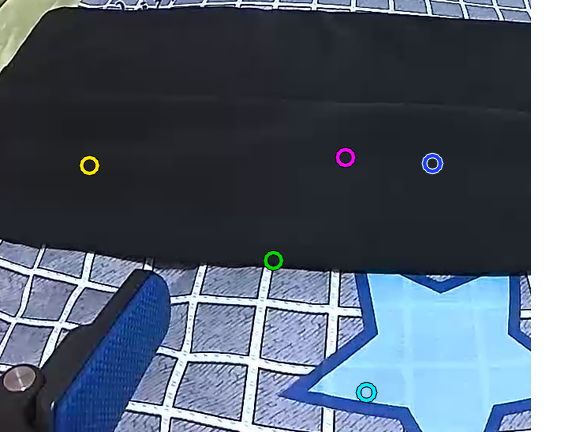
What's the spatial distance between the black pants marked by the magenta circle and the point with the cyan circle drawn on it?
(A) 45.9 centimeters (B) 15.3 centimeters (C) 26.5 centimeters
B
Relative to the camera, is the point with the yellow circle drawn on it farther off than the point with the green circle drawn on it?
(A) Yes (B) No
A
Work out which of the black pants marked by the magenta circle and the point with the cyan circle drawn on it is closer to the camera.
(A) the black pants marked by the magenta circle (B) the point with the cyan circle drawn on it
B
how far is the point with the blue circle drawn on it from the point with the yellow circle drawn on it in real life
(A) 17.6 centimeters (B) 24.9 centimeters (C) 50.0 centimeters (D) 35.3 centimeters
B
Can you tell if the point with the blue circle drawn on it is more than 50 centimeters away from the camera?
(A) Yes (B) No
B
